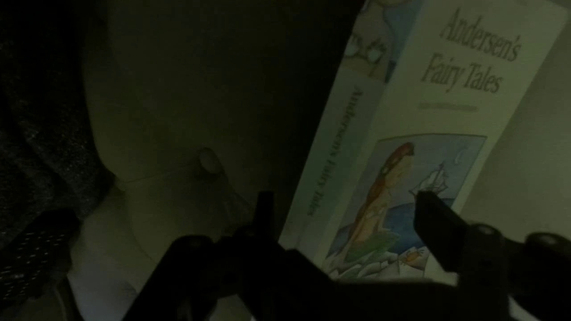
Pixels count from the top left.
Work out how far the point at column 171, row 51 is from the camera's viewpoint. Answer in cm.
approximately 20.2cm
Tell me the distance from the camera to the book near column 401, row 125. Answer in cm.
approximately 15.4cm
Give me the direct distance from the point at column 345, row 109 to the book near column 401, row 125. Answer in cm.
approximately 3.1cm
